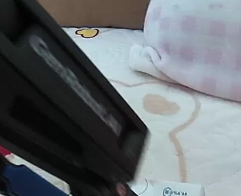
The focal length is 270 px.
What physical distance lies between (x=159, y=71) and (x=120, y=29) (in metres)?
0.157

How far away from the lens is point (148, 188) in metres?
0.139

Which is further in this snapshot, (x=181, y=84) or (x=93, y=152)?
(x=181, y=84)

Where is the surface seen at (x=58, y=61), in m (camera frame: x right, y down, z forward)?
(-0.014, -0.009, 0.063)

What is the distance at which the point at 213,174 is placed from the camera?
171 mm

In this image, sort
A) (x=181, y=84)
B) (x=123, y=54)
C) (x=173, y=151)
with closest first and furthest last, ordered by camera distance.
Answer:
(x=173, y=151), (x=181, y=84), (x=123, y=54)

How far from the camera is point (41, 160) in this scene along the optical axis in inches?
3.24

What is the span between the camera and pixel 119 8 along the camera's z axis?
0.380m

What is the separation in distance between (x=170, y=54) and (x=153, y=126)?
0.082 meters

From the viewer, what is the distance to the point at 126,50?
1.116 ft

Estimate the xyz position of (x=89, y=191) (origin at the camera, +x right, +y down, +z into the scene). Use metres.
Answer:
(-0.012, 0.034, 0.094)

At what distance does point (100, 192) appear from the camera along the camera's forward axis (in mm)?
94

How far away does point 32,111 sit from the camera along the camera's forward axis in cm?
6.5

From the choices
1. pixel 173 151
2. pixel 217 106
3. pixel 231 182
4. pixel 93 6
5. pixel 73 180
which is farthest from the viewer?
pixel 93 6

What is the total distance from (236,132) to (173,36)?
0.110 m

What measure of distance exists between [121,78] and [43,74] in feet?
0.751

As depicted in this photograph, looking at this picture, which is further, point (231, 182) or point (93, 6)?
point (93, 6)

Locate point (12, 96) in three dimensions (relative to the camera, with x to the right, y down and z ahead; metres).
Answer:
(-0.025, -0.001, 0.060)

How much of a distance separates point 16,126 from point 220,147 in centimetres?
16.1

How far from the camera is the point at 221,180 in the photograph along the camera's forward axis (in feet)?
0.545

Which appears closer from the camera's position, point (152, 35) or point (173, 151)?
point (173, 151)

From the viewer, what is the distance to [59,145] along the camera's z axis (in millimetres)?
71

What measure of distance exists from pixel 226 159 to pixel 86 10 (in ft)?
1.011
